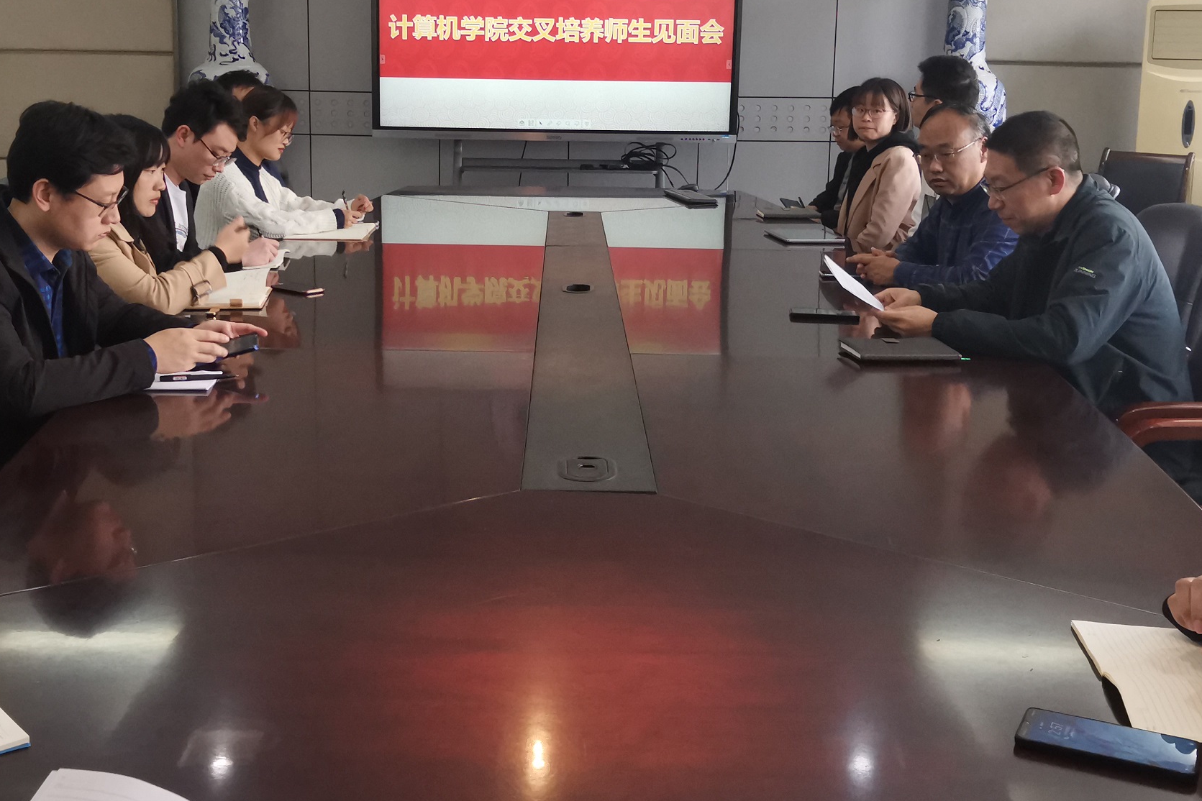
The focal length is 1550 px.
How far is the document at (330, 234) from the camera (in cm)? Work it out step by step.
Edge pixels: (281, 238), (374, 231)
True span ~ 32.0 cm
Span in pixels = sqrt((374 - 281)**2 + (238 - 231)**2) = 93 px
Distance = focal length * true span / span in pixels = 1550 * 32.0 / 93 = 533.3 cm
